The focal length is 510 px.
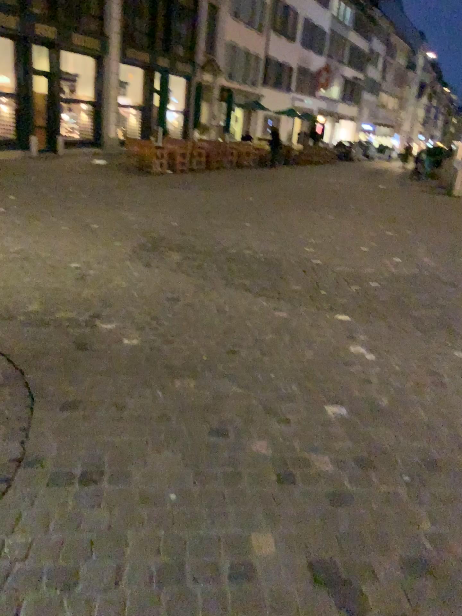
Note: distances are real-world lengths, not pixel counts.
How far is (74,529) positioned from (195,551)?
0.39m

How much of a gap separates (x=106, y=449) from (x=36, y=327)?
1425 millimetres

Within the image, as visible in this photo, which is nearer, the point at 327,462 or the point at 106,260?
the point at 327,462

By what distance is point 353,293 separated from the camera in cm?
430

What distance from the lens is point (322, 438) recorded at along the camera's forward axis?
223cm

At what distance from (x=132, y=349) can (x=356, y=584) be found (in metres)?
1.82

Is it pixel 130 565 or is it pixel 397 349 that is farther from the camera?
pixel 397 349

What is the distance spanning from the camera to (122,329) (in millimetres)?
3229

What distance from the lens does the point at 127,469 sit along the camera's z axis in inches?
75.9

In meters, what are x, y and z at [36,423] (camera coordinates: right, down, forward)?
(-0.83, 0.52, 2.19)

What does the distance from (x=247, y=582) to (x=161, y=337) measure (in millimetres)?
1845

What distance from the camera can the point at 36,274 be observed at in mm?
4285

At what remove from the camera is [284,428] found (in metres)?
2.28

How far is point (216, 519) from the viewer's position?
5.64 feet

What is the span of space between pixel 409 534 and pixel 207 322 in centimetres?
198

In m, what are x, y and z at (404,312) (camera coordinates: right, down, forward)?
(1.34, 0.09, 3.94)

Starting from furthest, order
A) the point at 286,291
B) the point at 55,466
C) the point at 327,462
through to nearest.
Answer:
1. the point at 286,291
2. the point at 327,462
3. the point at 55,466

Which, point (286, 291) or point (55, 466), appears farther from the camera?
point (286, 291)

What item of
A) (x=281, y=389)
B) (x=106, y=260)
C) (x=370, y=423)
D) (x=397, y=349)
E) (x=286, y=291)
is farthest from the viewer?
(x=106, y=260)

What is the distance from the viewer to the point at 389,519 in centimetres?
179

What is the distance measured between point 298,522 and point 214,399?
33.4 inches

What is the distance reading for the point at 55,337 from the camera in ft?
10.0

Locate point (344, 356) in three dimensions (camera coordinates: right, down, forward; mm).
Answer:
(683, 329, 3061)
